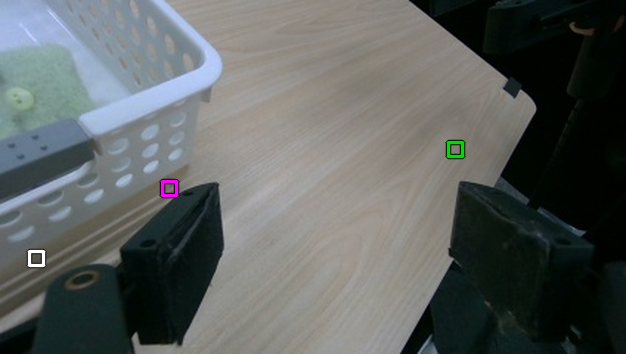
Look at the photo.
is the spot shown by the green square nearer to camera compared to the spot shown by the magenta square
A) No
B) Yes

A

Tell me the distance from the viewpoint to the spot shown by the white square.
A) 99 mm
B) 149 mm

B

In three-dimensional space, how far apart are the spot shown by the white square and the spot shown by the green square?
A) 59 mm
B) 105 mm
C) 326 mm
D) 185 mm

C

